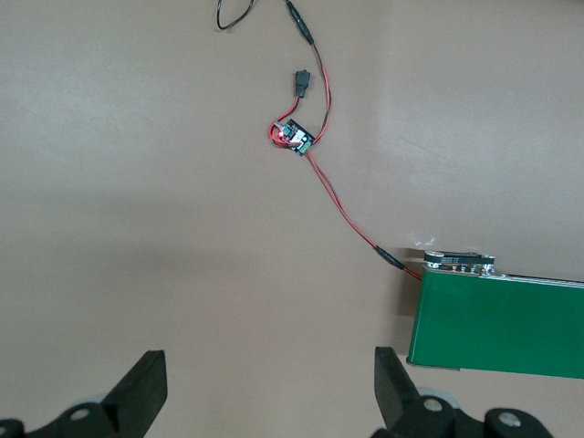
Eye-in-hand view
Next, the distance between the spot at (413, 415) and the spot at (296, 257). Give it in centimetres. Close to 48.3 cm.
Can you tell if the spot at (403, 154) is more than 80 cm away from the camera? no
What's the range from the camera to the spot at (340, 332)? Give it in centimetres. Estimated at 60.6 cm.
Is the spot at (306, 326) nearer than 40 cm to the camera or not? no
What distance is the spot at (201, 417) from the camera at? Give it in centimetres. 62.6 cm.
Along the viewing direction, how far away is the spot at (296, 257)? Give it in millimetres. Roughly 583 mm from the viewpoint.
